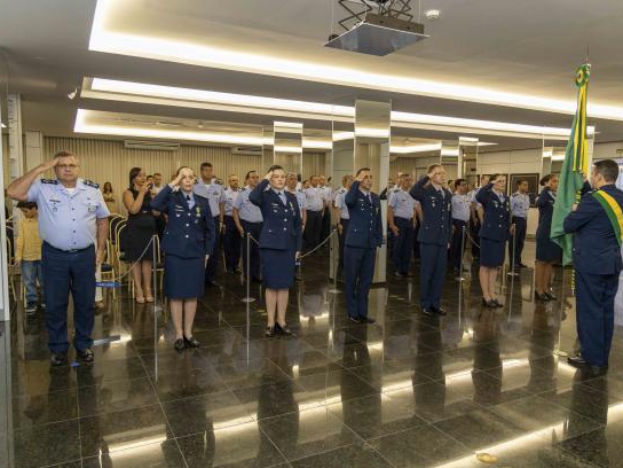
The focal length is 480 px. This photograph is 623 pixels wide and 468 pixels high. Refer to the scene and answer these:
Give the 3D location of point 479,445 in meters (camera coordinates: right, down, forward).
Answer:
(0.97, 1.22, 2.77)

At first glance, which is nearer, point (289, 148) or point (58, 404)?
point (58, 404)

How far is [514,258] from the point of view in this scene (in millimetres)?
8945

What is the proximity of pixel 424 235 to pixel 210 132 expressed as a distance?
9510mm

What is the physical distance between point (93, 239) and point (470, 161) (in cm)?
1327

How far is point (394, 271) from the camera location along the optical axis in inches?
340

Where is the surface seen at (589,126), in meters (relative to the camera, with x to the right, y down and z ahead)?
(5.73, -2.21, 9.86)

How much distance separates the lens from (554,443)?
9.20 ft

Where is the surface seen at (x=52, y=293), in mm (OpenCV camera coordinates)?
(-2053, 467, 3853)

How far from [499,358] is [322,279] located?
407 cm

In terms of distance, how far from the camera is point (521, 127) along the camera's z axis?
1236 cm

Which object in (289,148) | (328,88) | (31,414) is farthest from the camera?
(289,148)

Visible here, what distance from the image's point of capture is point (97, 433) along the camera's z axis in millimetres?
2901

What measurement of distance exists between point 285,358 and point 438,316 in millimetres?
2256

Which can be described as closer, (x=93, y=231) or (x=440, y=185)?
(x=93, y=231)

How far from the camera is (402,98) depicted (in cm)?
775

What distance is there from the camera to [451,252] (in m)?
9.14

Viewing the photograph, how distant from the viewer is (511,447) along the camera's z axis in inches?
108

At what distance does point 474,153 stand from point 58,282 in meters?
13.5

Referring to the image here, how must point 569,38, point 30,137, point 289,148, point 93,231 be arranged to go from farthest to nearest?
point 30,137
point 289,148
point 569,38
point 93,231

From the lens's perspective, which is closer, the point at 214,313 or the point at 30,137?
the point at 214,313

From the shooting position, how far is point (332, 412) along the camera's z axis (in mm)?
3187

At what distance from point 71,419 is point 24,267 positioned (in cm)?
336
